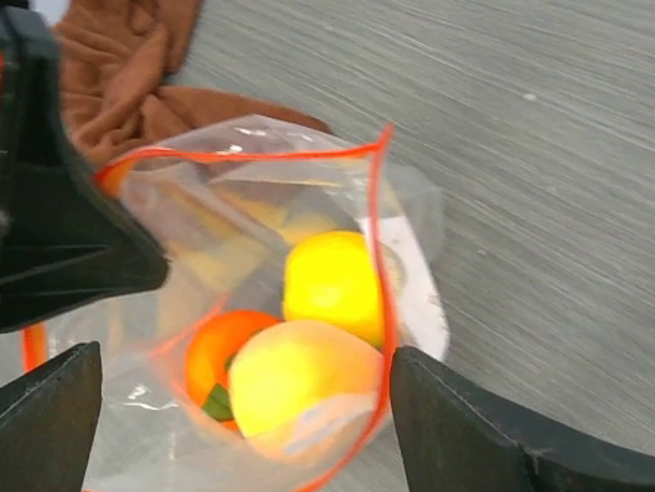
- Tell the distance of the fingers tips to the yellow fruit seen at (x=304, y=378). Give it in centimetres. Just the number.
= 14.5
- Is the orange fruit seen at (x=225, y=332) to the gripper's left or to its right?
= left
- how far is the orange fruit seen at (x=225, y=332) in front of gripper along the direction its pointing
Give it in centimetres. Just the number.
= 12.6
